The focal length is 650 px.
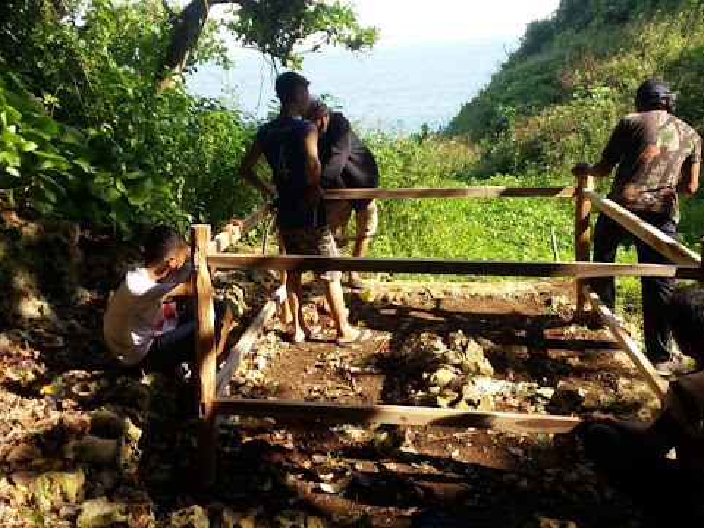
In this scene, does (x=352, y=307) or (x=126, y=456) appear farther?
(x=352, y=307)

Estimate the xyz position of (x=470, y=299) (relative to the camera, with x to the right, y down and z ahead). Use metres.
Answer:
(1.04, 0.32, 5.72)

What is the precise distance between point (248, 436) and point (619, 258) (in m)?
4.82

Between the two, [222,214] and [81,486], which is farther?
[222,214]

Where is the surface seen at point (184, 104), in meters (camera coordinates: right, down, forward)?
(-1.59, -1.51, 6.16)

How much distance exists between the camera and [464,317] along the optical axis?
5.33 meters

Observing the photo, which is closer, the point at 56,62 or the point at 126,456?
the point at 126,456

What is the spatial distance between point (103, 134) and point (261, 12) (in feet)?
19.2

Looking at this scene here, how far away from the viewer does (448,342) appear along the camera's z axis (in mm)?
4451

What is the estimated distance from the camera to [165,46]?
7.97 m

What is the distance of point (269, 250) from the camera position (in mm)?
6584

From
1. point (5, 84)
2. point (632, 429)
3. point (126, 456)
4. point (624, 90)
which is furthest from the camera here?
point (624, 90)

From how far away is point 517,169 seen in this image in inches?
520

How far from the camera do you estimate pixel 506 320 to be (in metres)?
5.23

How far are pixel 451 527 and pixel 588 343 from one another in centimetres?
249

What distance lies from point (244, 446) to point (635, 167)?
117 inches

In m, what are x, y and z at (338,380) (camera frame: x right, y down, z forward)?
(-0.09, 0.76, 4.23)

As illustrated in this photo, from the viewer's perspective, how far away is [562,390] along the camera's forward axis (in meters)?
3.88

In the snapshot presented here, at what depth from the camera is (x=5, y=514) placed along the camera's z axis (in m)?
2.50

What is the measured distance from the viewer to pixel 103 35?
5897 millimetres

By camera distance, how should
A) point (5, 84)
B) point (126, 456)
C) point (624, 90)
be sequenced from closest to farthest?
point (126, 456) < point (5, 84) < point (624, 90)

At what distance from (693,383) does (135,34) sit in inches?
259

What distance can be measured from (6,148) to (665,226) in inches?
170
